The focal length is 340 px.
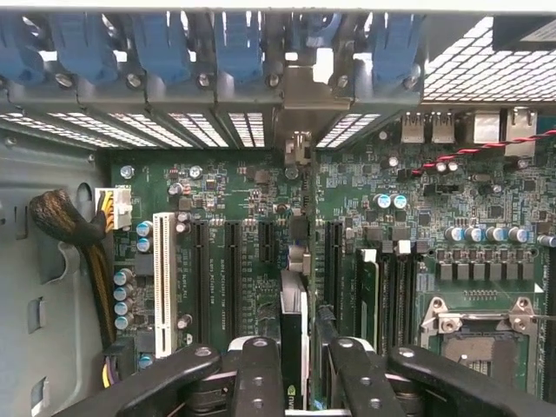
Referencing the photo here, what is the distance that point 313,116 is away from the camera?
0.371 ft

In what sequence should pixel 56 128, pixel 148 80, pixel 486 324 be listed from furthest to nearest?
pixel 486 324
pixel 56 128
pixel 148 80

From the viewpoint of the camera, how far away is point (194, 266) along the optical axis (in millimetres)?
209

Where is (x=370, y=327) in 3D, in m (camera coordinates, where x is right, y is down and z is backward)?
(0.055, 0.067, -0.201)

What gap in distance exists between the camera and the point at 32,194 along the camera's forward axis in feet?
0.491

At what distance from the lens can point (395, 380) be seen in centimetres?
9.4

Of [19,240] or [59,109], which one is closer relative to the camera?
[59,109]

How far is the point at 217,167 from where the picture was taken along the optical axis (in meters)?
0.209

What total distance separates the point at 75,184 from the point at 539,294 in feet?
0.942

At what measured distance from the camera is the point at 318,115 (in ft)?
0.362

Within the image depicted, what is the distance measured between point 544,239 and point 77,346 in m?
0.283

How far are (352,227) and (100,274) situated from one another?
152mm

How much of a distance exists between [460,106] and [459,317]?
12.7cm

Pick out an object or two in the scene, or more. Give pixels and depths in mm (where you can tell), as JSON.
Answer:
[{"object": "gpu", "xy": [294, 303]}, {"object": "blue clips", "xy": [235, 44], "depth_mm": 86}, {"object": "green board", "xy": [242, 191], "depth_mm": 210}]

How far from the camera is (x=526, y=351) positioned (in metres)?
0.218

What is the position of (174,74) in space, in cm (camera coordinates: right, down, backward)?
(-2.8, -3.8, -9.3)

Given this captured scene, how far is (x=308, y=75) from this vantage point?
9.9 cm

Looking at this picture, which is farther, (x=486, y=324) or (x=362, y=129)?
(x=486, y=324)
